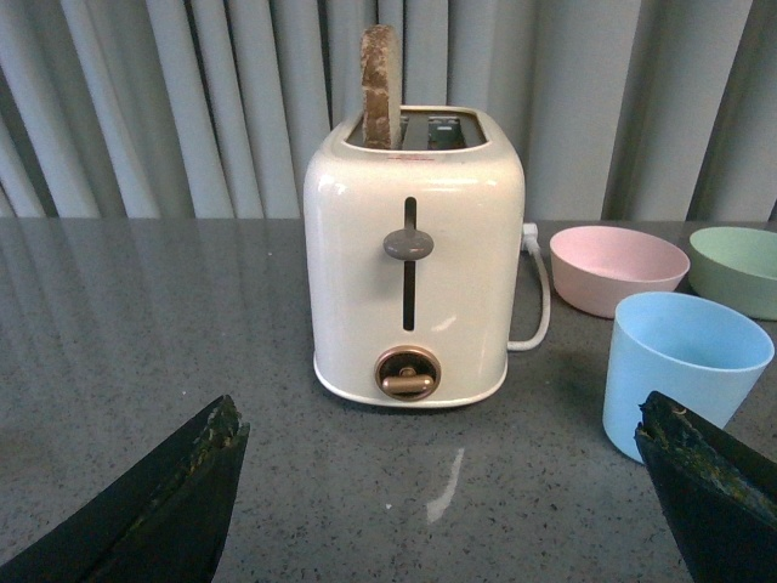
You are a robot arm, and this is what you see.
- The toaster near <414, 225> or the pale green round bowl near <732, 272>: which is farther from the fingertips of the gripper?
= pale green round bowl
- Image-space vertical direction of the toaster near <414, 225> relative to the cup near <684, 346>: up or down?
= up
- which way must the cup near <684, 346> travel sideways to end up centred in the photo?
= left
